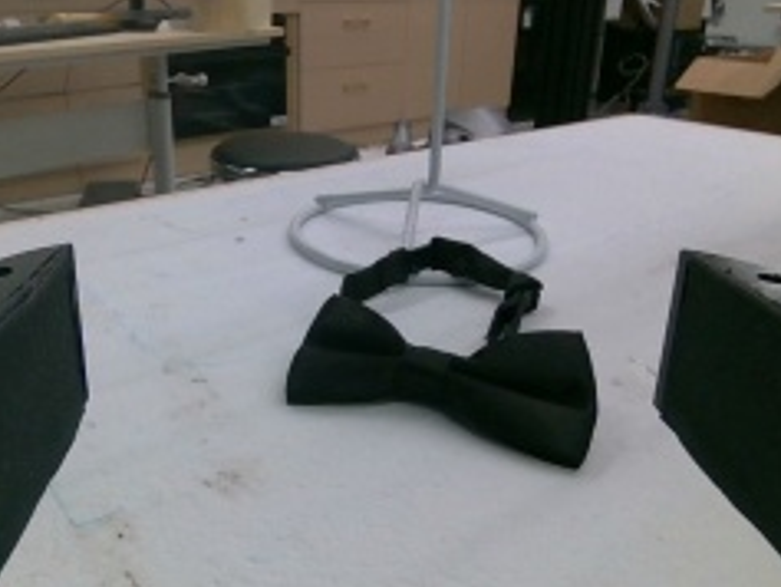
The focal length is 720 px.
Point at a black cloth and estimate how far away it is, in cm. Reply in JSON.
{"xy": [515, 390], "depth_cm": 22.6}
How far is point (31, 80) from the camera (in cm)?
244.3
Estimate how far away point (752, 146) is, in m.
0.586
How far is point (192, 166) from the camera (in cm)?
284.0
